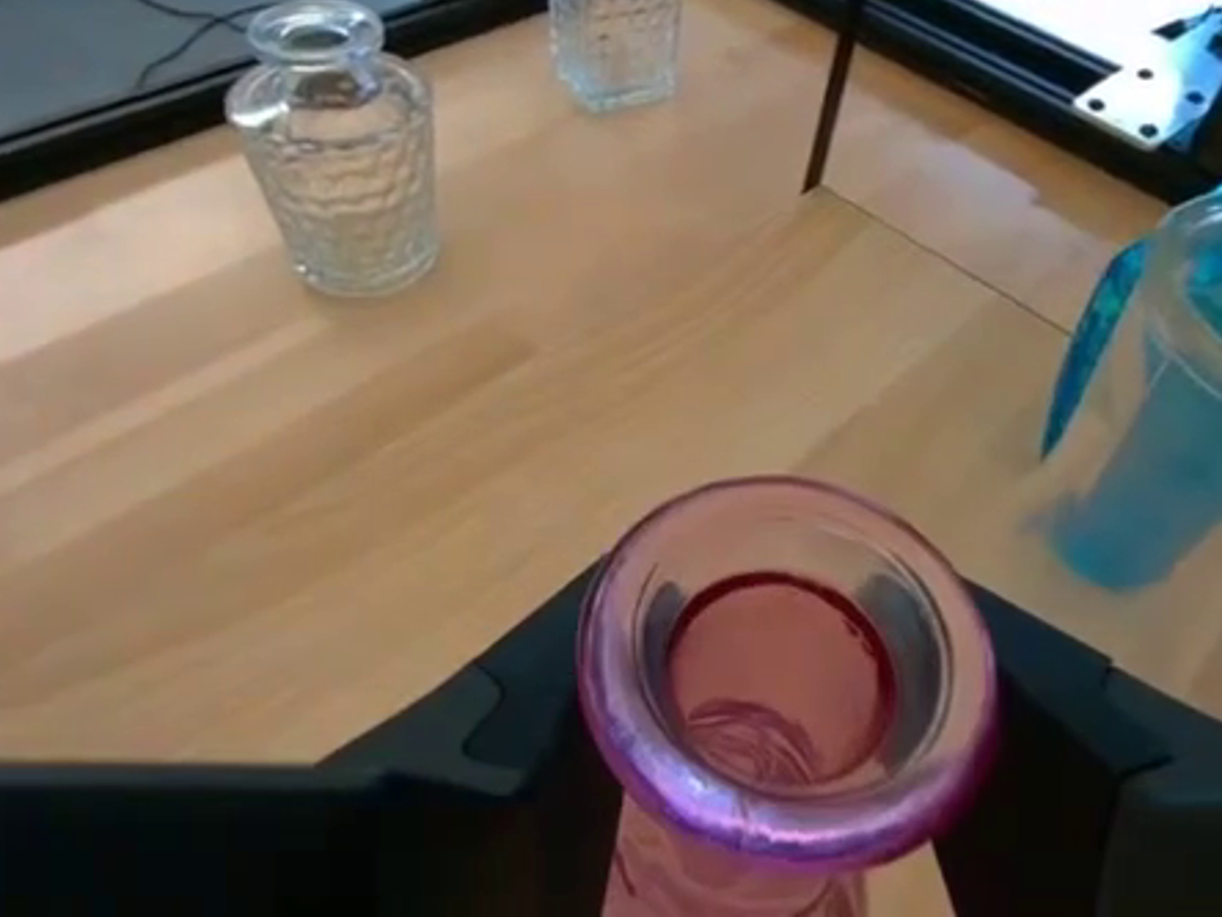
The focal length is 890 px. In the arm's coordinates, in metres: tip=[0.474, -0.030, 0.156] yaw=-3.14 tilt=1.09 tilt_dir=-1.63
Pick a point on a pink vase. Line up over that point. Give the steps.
Pink vase: at (785, 643)
Going straight down, the gripper lands: below the image
Error right in the image ≈ -0.002 m
Error up in the image ≈ -0.020 m (as if seen from straight overhead; perspective puts the point's pixel above the landing spot)
Image right, in the arm's axes = (cos(yaw), sin(yaw)) = (cos(-3.14), sin(-3.14)) = (-1.000, -0.002)
Image up, in the arm's axes = (-sin(yaw), cos(yaw)) = (0.002, -1.000)
Move = error right * image right + error up * image up = -0.002 * (-1.000, -0.002) + (-0.020) * (0.002, -1.000) = (0.002, 0.020) m
New position = tip + move = (0.474, -0.030) + (0.002, 0.020) = (0.476, -0.010) m
Length of the move = sqrt(0.002^2 + 0.020^2) = 0.02010 m
Lined up already (within 0.02 m)? 0.02010 >= 0.02, so no
